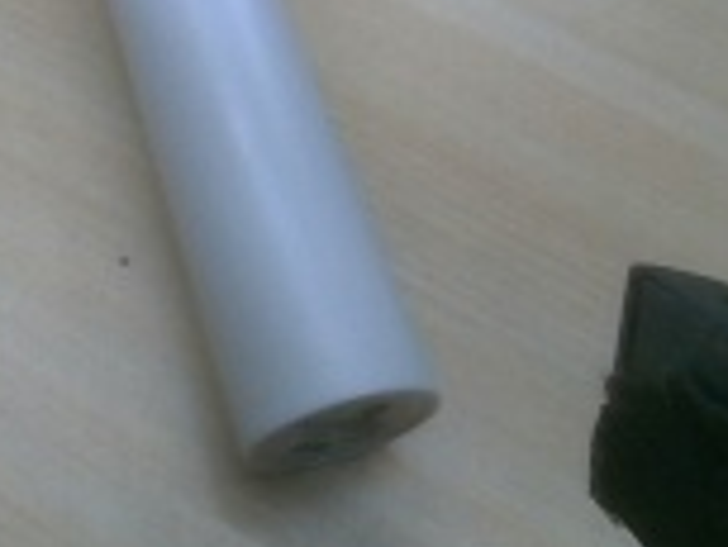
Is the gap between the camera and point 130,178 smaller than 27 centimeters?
yes
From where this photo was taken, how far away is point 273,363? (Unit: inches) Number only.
4.9
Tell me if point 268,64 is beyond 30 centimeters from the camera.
no
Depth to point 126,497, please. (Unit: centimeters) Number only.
13.5
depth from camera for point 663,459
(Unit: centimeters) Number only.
9.3
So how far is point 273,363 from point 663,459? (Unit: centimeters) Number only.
4.8
